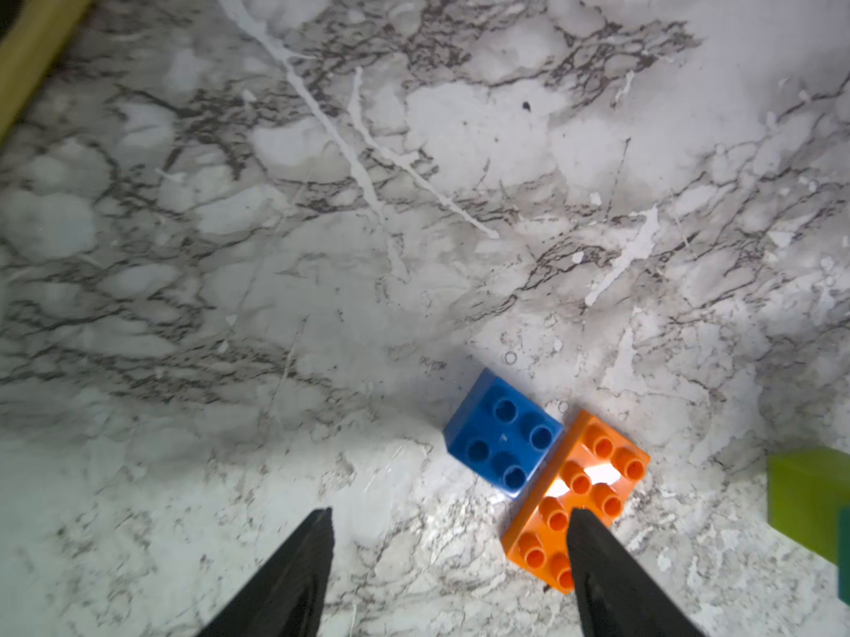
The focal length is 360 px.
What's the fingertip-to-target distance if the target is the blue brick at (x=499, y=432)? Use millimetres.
39 millimetres from the fingertips.
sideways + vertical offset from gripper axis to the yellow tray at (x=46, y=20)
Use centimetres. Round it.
You'd move 12 centimetres left and 12 centimetres up.
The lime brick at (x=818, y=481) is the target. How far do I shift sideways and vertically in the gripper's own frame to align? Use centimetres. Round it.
It's 15 centimetres right and 3 centimetres down.
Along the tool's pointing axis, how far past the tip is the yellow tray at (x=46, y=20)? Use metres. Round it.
Roughly 0.08 metres ahead of the tips.
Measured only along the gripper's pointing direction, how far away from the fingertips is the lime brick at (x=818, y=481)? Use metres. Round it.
0.04 metres along the approach axis.
